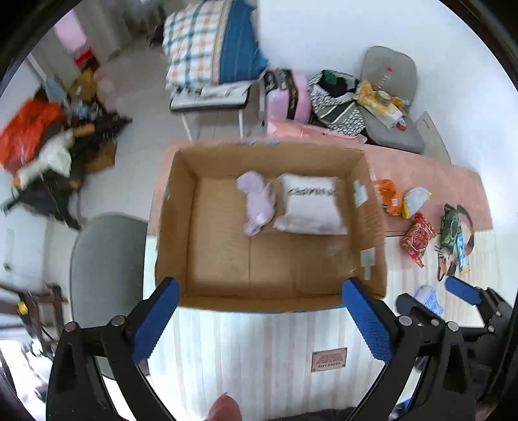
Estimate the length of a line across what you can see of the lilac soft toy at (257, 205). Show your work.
True span ≈ 10.8 cm
Edge pixels: (252, 170), (261, 227)
Span in the image = √((261 - 252)² + (227 - 170)²) = 58 px
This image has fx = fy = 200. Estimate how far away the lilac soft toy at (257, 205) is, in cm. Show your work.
Depth = focal length × true span / span in the image = 200 × 10.8 / 58 = 37.2 cm
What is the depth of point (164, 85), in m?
1.550
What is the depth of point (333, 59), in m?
0.779
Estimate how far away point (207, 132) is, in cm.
131.7
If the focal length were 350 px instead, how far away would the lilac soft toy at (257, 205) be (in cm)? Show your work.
Depth = focal length × true span / span in the image = 350 × 10.8 / 58 = 65.2 cm
